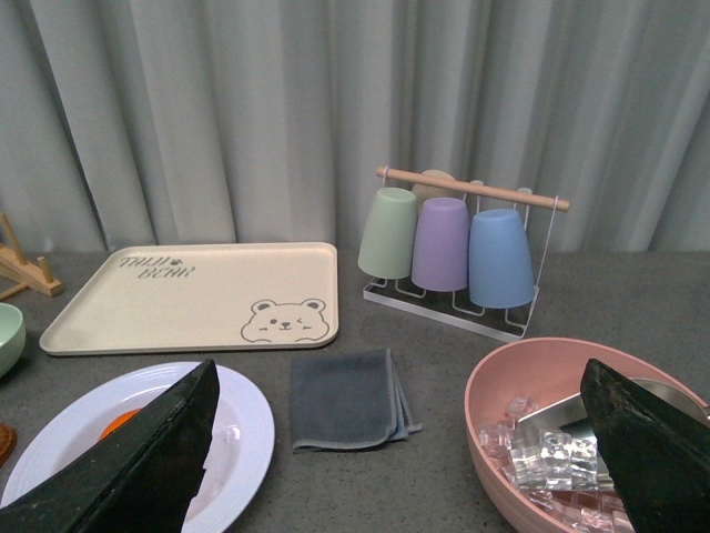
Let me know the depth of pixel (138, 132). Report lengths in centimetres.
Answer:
69.9
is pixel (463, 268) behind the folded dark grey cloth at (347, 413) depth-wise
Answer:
yep
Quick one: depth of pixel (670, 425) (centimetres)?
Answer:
7.7
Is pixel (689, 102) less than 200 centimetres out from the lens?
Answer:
yep
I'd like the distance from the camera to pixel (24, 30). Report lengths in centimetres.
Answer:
61.4
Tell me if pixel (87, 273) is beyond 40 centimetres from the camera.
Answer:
yep
